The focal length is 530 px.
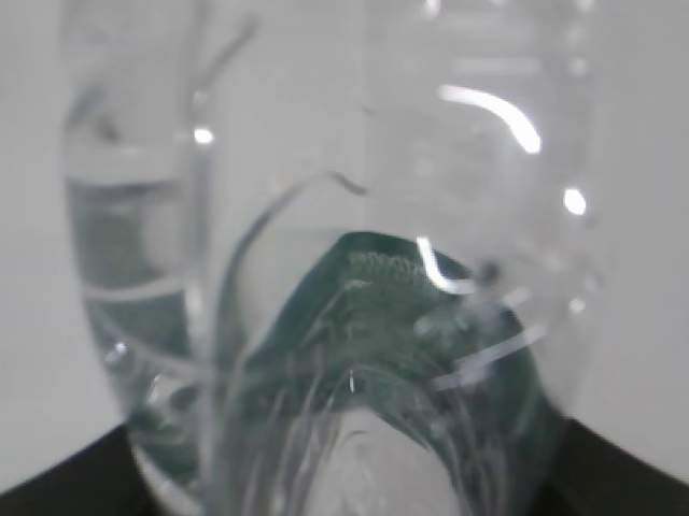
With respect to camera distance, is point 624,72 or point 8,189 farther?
point 624,72

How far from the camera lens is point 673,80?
1.108 feet

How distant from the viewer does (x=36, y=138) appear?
276 mm

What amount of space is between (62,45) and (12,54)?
0.037 metres

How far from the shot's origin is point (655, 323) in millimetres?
312

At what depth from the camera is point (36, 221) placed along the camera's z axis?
282 millimetres

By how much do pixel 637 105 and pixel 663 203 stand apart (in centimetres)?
6.6

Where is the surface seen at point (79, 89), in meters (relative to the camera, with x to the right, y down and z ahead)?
(-0.152, -0.084, 0.301)

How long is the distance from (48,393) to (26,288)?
0.220 ft

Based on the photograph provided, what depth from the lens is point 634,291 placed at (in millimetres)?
317

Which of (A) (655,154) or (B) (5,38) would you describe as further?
(A) (655,154)

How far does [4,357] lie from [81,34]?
0.180 meters

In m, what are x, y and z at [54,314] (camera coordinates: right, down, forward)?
(-0.166, 0.043, 0.302)

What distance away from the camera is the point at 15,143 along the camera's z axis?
0.264 metres

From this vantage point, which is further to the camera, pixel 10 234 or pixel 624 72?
pixel 624 72

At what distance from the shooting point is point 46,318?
29.7 cm

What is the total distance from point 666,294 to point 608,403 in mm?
75

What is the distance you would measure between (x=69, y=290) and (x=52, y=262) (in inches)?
0.88

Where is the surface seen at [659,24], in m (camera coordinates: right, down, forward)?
(0.203, -0.140, 0.346)

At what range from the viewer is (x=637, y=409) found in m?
0.301

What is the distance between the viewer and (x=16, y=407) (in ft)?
0.921
